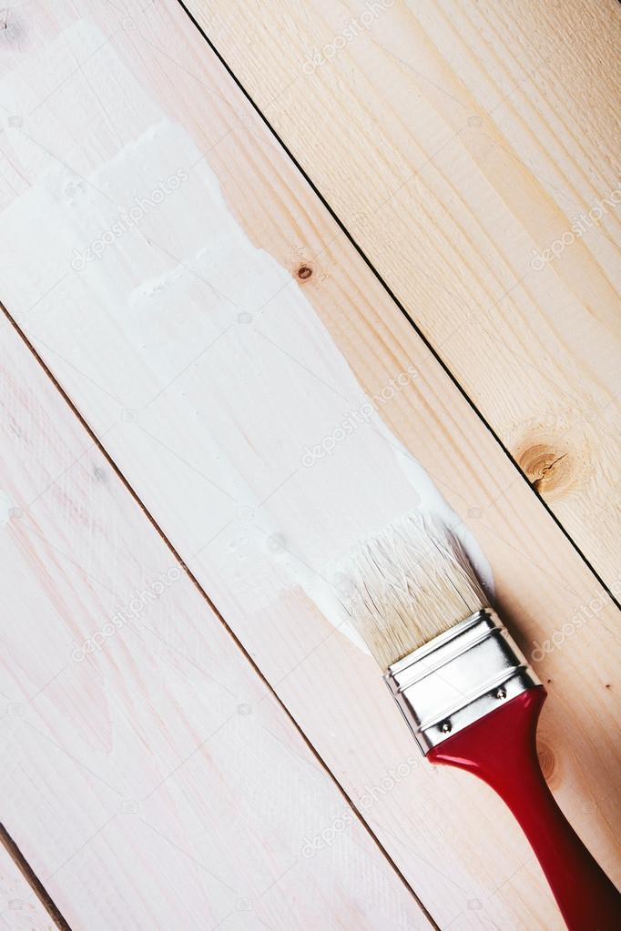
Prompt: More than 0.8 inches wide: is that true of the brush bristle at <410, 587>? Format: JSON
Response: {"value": true}

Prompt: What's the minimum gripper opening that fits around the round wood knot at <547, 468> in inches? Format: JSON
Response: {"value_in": 0.8}

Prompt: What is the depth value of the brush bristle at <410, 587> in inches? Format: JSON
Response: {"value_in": 14.6}

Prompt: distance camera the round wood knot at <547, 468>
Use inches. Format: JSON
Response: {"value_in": 15.1}

